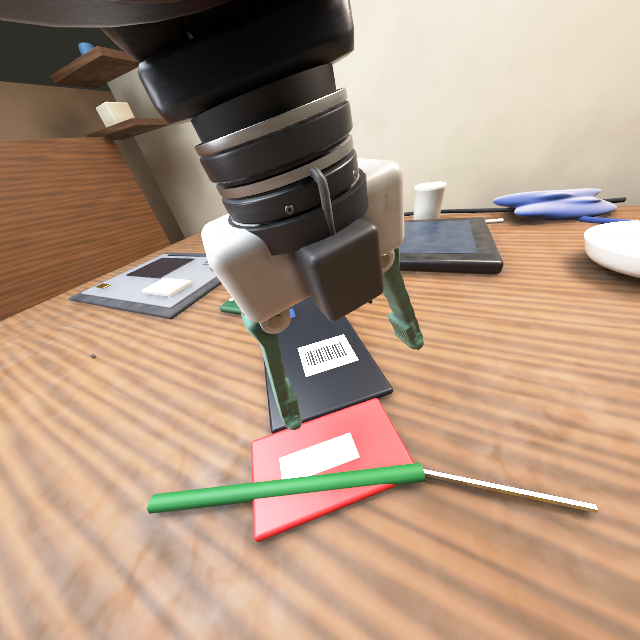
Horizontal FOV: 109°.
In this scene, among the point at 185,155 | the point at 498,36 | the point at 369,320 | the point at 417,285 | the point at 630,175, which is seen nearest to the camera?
the point at 369,320

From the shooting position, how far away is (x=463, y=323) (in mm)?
419

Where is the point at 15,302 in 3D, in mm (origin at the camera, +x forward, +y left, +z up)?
(1031, 1385, 80)

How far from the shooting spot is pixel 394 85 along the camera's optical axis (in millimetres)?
925

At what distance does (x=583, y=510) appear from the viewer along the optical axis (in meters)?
0.207

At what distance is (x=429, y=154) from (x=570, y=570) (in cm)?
128.8

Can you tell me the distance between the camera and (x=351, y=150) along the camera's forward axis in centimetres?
9.6

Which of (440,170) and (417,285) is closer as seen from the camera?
(417,285)

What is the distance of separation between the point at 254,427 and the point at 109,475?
19.1 centimetres

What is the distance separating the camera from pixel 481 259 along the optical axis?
52.6 centimetres

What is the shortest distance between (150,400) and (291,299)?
1.349ft

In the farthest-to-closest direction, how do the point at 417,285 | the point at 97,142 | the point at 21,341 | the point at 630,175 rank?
the point at 97,142 > the point at 630,175 > the point at 21,341 > the point at 417,285

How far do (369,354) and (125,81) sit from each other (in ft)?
6.965

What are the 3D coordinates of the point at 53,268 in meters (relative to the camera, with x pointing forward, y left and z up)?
(1.124, 1.321, 0.255)

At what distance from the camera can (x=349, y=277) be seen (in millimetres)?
96

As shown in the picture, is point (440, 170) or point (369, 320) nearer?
point (369, 320)

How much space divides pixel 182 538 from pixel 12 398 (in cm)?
50.4

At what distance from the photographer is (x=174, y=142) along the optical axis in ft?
4.736

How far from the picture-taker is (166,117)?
0.077 metres

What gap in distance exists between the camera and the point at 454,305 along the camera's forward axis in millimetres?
464

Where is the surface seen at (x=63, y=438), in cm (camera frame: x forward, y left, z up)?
(35.0, 39.6, -18.3)

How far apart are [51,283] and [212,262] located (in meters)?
1.659

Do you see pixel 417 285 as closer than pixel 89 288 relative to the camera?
Yes
